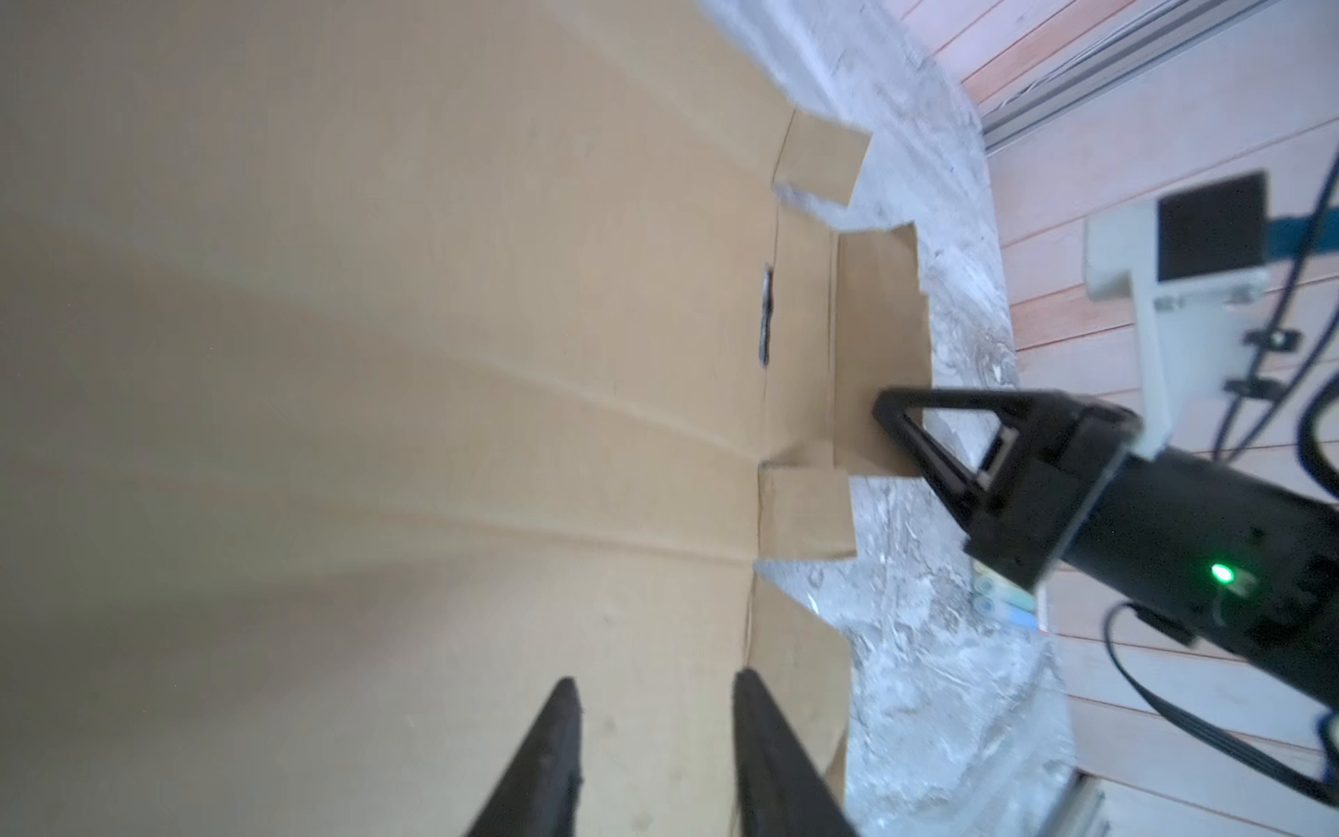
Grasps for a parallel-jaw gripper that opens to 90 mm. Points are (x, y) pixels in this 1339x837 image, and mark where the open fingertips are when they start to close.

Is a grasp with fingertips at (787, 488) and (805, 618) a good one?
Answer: No

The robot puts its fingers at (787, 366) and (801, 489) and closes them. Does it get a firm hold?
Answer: No

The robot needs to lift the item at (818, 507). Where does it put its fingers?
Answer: [[791, 449], [815, 574]]

